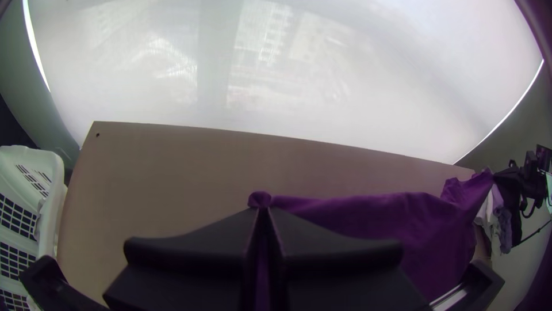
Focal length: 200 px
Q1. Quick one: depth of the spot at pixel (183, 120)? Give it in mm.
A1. Roughly 508 mm.

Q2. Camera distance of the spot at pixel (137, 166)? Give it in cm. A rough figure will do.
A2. Looks like 22 cm.

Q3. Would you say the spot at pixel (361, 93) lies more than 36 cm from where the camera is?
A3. yes

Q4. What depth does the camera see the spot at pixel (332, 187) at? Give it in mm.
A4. Somewhere near 264 mm.

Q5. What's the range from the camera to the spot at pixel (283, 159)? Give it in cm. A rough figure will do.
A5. Roughly 27 cm.

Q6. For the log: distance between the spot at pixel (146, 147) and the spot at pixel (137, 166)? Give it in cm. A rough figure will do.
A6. They're about 3 cm apart.

